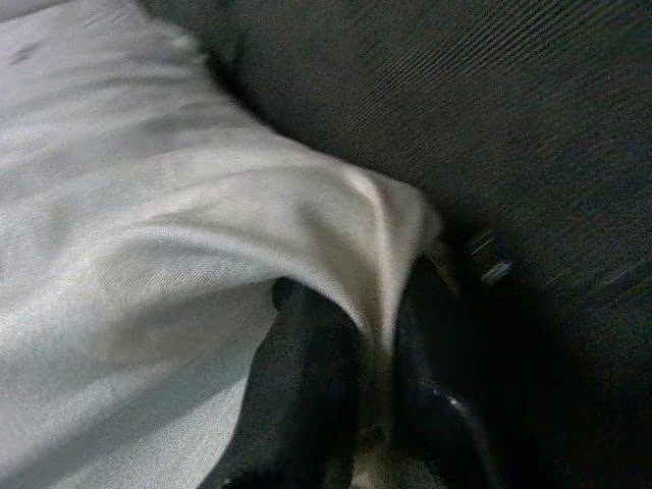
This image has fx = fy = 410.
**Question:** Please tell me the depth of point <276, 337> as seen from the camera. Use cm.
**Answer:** approximately 6.4 cm

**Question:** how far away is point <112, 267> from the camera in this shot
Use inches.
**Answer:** approximately 3.0 in

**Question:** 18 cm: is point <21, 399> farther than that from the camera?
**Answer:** no

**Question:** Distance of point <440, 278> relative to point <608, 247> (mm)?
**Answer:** approximately 43 mm

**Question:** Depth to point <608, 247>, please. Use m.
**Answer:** approximately 0.090 m

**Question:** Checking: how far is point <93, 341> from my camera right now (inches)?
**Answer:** approximately 3.1 in

